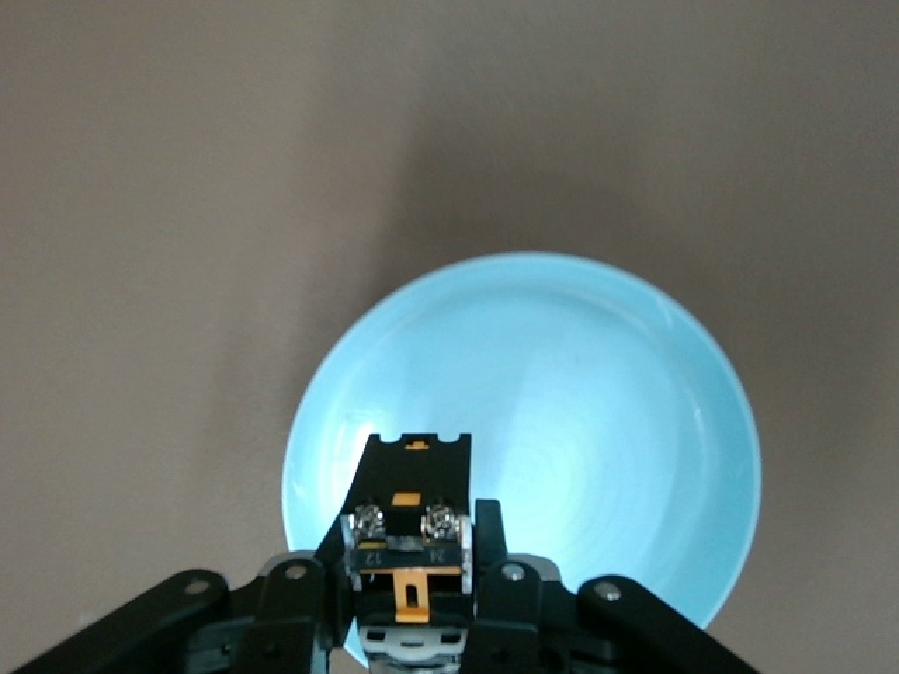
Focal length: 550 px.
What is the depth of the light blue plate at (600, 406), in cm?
21.3
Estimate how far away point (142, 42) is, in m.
0.20
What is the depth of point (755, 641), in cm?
24.3
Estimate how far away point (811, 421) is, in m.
0.23
